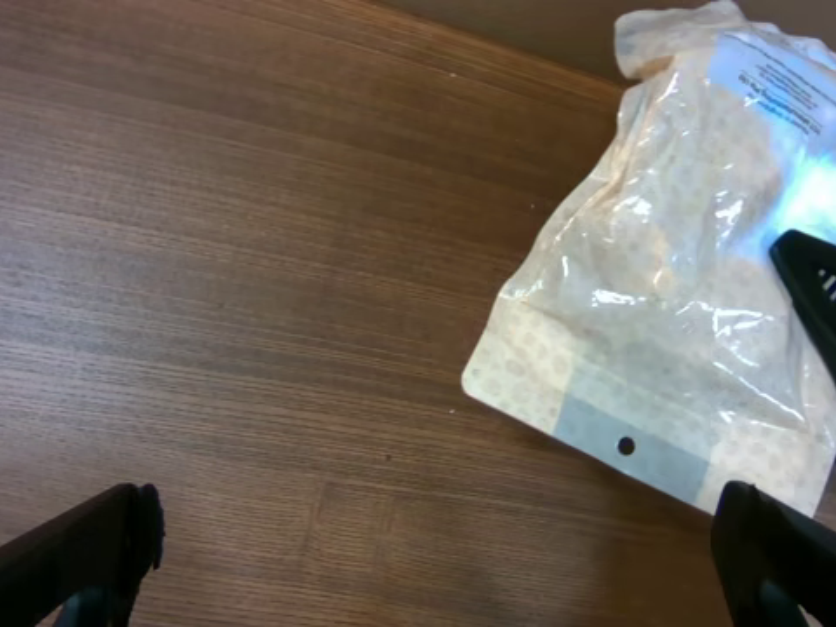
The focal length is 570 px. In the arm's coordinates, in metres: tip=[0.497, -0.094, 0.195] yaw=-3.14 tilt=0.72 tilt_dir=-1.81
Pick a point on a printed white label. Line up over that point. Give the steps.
Printed white label: at (782, 86)
Where the gripper would land: (349, 471)
Error right in the image ≈ 0.160 m
Error up in the image ≈ 0.156 m
Image right, in the arm's axes = (cos(yaw), sin(yaw)) = (cos(-3.14), sin(-3.14)) = (-1.000, -0.002)
Image up, in the arm's axes = (-sin(yaw), cos(yaw)) = (0.002, -1.000)
Move = error right · image right + error up · image up = 0.160 · (-1.000, -0.002) + 0.156 · (0.002, -1.000) = (-0.160, -0.156) m
Goal = tip + move = (0.497, -0.094) + (-0.160, -0.156) = (0.337, -0.250) m
Length of the move = √((-0.160)² + (-0.156)²) = 0.223 m
Lined up to begin with (within 0.02 m)? 0.223 ≥ 0.02, so no
